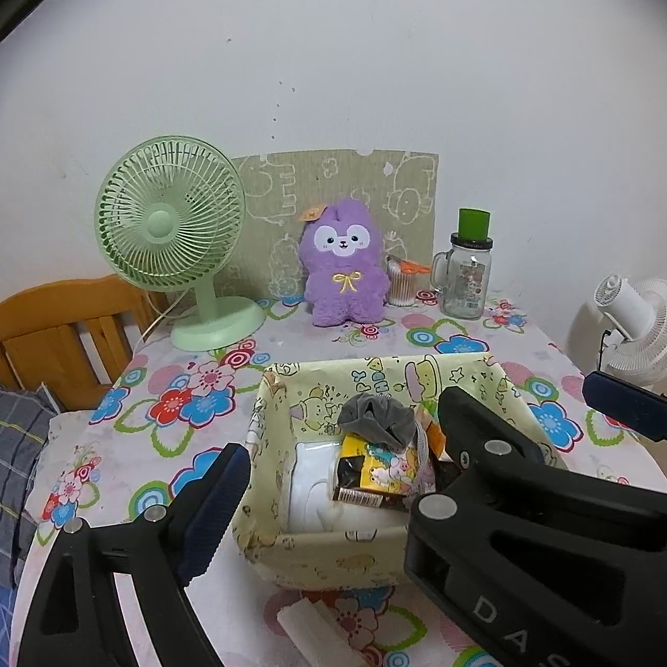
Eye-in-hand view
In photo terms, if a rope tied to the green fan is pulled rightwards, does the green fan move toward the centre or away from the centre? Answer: Toward the centre.
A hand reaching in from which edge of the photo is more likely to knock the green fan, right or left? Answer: Left.
